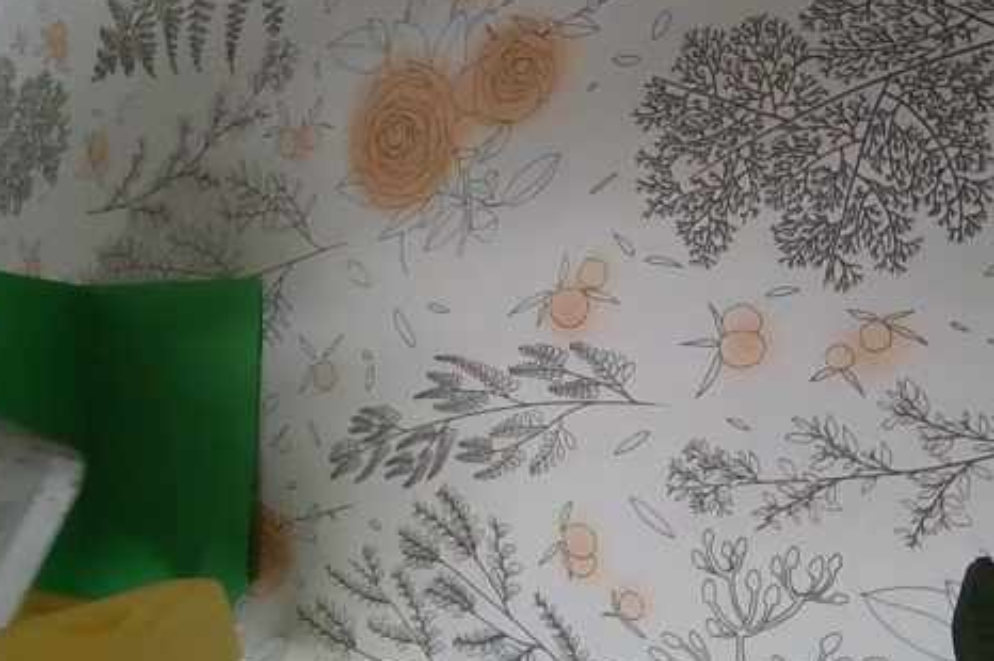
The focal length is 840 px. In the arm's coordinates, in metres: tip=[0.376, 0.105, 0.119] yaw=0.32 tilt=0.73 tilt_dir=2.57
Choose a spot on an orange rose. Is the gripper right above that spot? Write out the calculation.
Orange rose: at (408, 116)
Going straight down, the gripper lands at: (828, 495)
Error right in the image ≈ -0.118 m
Error up in the image ≈ 0.105 m
Image right, in the arm's axes = (cos(yaw), sin(yaw)) = (cos(0.32), sin(0.32)) = (0.949, 0.315)
Image up, in the arm's axes = (-sin(yaw), cos(yaw)) = (-0.315, 0.949)
Move = error right × image right + error up × image up = -0.118 × (0.949, 0.315) + 0.105 × (-0.315, 0.949) = (-0.145, 0.062) m
New position = tip + move = (0.376, 0.105) + (-0.145, 0.062) = (0.231, 0.167) m
Distance to move = √((-0.145)² + 0.062²) = 0.158 m
Lined up (within 0.02 m)? 0.158 ≥ 0.02, so no
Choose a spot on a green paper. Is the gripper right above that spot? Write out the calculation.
Green paper: at (139, 376)
Going straight down, the gripper lands at: (828, 495)
Error right in the image ≈ -0.241 m
Error up in the image ≈ 0.030 m
Image right, in the arm's axes = (cos(yaw), sin(yaw)) = (cos(0.32), sin(0.32)) = (0.949, 0.315)
Image up, in the arm's axes = (-sin(yaw), cos(yaw)) = (-0.315, 0.949)
Move = error right × image right + error up × image up = -0.241 × (0.949, 0.315) + 0.030 × (-0.315, 0.949) = (-0.238, -0.047) m
New position = tip + move = (0.376, 0.105) + (-0.238, -0.047) = (0.138, 0.058) m
Distance to move = √((-0.238)² + (-0.047)²) = 0.243 m
Lined up (within 0.02 m)? 0.243 ≥ 0.02, so no
